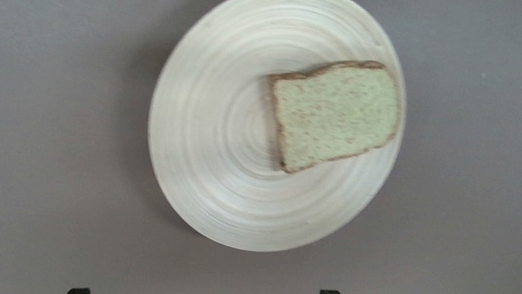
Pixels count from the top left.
Width across the bread, please. Tell me briefly.
For the bread, the width is 14.3 cm.
What's the 3D distance the plate at (213, 149) to the bread at (338, 112)? Tell me briefly.
A string stretched from the plate at (213, 149) to the bread at (338, 112) would measure 14.9 cm.
